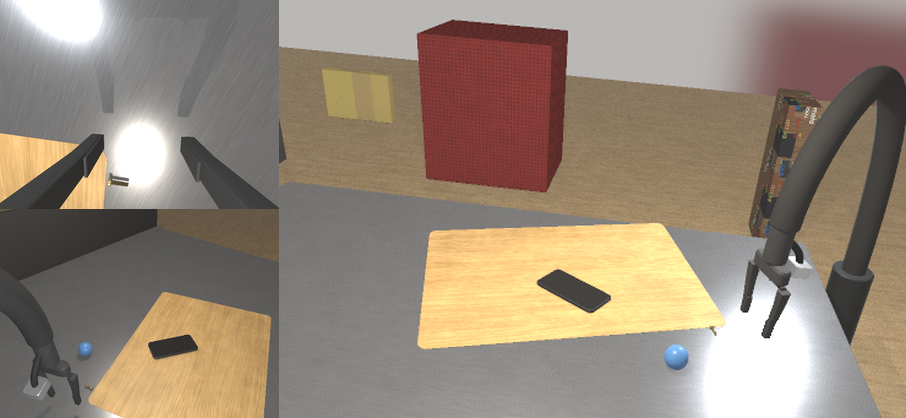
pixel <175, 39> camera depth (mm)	128
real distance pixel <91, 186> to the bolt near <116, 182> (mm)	35
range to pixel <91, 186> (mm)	168
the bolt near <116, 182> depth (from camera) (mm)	158
